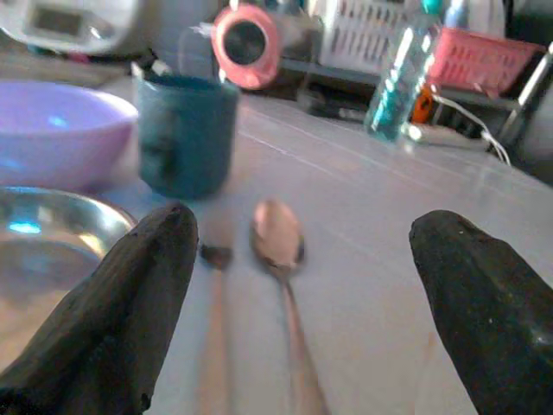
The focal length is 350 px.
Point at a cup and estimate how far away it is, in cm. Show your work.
Location: (187, 120)
Edges: (138, 132), (233, 143)
Span in pixels = √((233 - 138)² + (143 - 132)²) = 96 px
Actual span ≈ 7.2 cm
Depth = focal length · actual span / span in pixels = 350 · 7.2 / 96 = 26.2 cm
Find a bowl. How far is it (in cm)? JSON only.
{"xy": [79, 155], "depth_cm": 22.9}
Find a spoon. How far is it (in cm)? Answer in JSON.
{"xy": [277, 238], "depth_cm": 25.0}
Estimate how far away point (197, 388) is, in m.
0.157
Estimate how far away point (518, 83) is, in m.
0.767
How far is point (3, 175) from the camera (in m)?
0.213
